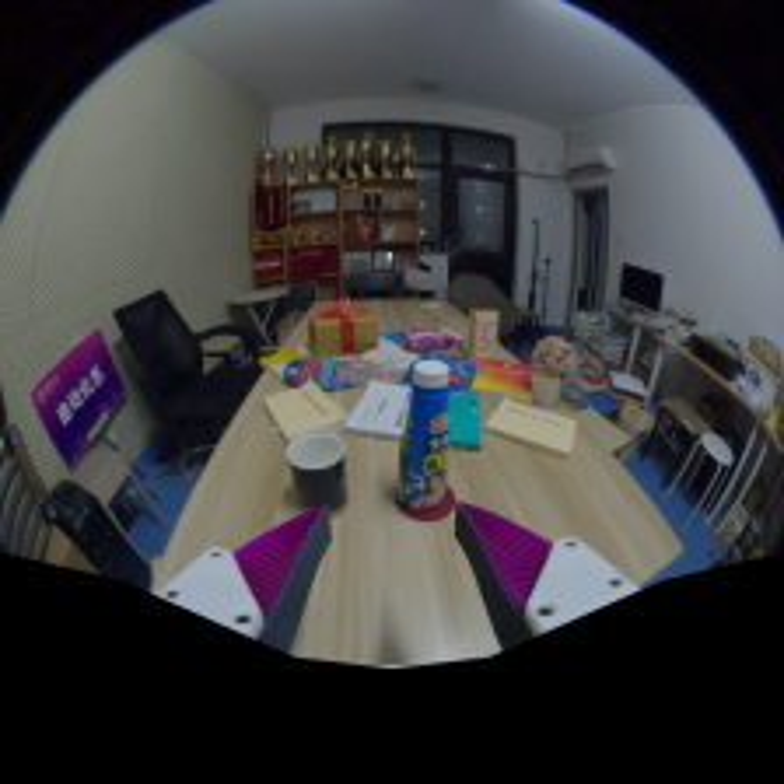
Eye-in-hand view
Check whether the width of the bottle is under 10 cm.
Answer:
yes
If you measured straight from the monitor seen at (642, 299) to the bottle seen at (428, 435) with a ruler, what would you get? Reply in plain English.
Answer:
roughly 283.8 cm
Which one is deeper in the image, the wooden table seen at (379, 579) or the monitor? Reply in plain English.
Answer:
Probably the monitor.
